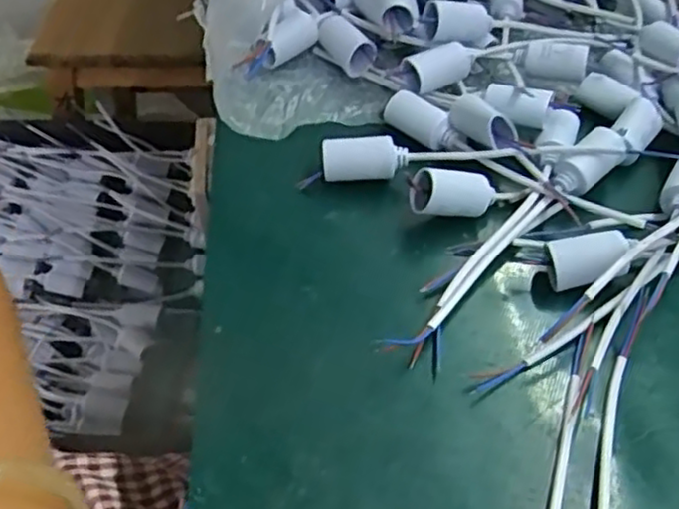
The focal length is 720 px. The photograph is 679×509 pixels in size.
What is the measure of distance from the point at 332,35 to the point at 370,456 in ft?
1.058

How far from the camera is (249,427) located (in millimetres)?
342

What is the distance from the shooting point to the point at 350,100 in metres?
0.509

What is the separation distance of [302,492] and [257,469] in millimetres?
23

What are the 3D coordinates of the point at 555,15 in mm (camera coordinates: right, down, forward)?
(175, -195, 571)

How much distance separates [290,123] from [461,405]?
22.7 cm

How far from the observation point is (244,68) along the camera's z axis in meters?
0.508

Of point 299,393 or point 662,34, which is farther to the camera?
point 662,34

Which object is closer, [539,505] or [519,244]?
[539,505]

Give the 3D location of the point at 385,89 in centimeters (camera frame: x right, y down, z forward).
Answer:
(3.3, -12.0, 52.0)

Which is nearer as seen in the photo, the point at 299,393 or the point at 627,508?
the point at 627,508

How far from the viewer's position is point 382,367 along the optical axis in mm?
369

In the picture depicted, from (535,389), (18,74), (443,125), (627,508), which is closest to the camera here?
(627,508)

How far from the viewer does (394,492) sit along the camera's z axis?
322 millimetres

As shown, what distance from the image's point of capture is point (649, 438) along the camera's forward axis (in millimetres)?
340

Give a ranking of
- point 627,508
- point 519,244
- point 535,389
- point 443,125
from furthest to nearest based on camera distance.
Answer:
1. point 443,125
2. point 519,244
3. point 535,389
4. point 627,508

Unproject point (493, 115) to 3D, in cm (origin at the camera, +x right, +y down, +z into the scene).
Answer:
(9.5, -8.5, 43.4)

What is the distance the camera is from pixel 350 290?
403 mm

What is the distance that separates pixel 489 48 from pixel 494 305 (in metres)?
0.220

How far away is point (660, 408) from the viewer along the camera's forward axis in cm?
35.3

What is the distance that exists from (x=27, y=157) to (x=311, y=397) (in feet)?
2.387

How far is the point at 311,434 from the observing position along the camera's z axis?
1.120ft

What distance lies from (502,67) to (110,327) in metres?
0.508
